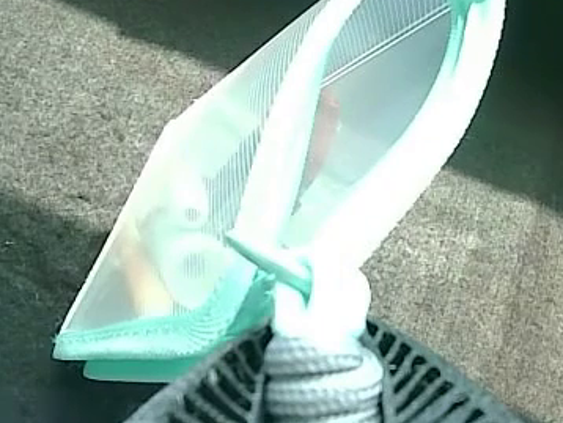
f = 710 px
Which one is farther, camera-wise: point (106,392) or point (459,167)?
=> point (459,167)
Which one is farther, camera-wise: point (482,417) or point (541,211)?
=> point (541,211)
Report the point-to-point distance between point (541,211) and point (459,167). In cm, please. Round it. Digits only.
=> 5
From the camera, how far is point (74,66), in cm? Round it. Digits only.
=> 39
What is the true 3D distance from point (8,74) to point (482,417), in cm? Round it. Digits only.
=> 35
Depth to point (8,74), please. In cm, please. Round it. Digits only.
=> 39
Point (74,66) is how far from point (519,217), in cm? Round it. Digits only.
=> 25
